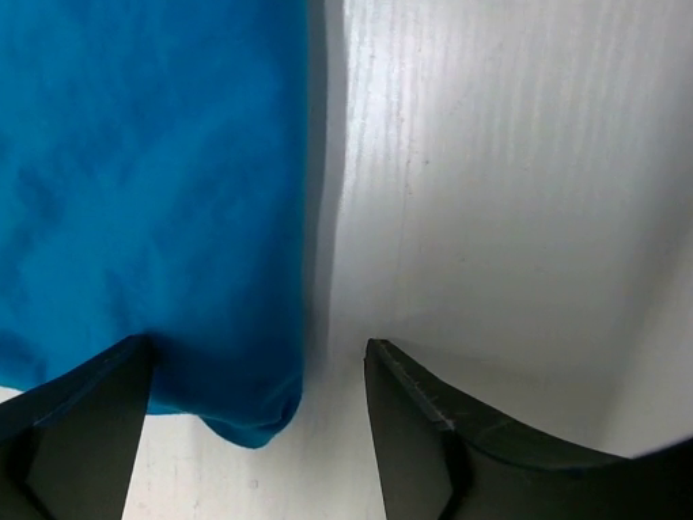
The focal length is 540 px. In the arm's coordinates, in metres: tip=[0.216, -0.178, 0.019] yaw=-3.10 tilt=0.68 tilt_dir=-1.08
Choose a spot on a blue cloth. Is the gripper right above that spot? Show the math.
Blue cloth: at (78, 129)
Spot straight below the gripper: (255, 350)
Offset right in the image ≈ -0.041 m
Offset up in the image ≈ 0.060 m
Image right, in the arm's axes = (cos(yaw), sin(yaw)) = (cos(-3.10), sin(-3.10)) = (-0.999, -0.042)
Image up, in the arm's axes = (-sin(yaw), cos(yaw)) = (0.042, -0.999)
Move = offset right × image right + offset up × image up = -0.041 × (-0.999, -0.042) + 0.060 × (0.042, -0.999) = (0.043, -0.058) m
Goal = tip + move = (0.216, -0.178) + (0.043, -0.058) = (0.259, -0.236) m
Distance to move = √(0.043² + (-0.058)²) = 0.072 m
Lined up (within 0.02 m)? 0.072 ≥ 0.02, so no
